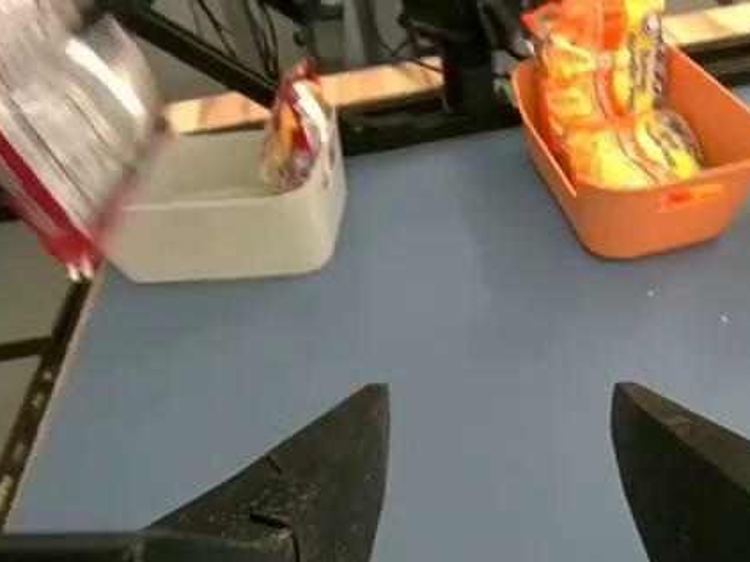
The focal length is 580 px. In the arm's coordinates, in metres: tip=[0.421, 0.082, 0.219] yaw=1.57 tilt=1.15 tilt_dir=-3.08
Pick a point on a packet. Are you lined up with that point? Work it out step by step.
Packet: pixel (298, 132)
Where the gripper would land, going straight down: below the image
Gap right in the image ≈ -0.141 m
Gap up in the image ≈ 0.317 m
Image right, in the arm's axes = (cos(yaw), sin(yaw)) = (cos(1.57), sin(1.57)) = (0.001, 1.000)
Image up, in the arm's axes = (-sin(yaw), cos(yaw)) = (-1.000, 0.001)
Move = gap right × image right + gap up × image up = -0.141 × (0.001, 1.000) + 0.317 × (-1.000, 0.001) = (-0.317, -0.141) m
New position = tip + move = (0.421, 0.082) + (-0.317, -0.141) = (0.104, -0.059) m
Length of the move = √((-0.317)² + (-0.141)²) = 0.347 m
Lined up (within 0.02 m)? 0.347 ≥ 0.02, so no
